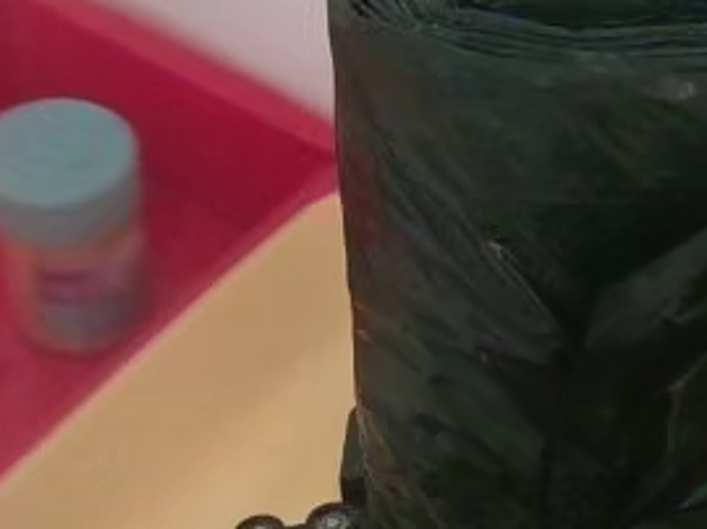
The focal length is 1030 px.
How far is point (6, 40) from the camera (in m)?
0.410
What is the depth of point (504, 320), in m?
0.091
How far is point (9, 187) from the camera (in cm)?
30.9
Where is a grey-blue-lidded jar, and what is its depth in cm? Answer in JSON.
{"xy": [56, 161], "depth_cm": 31.8}
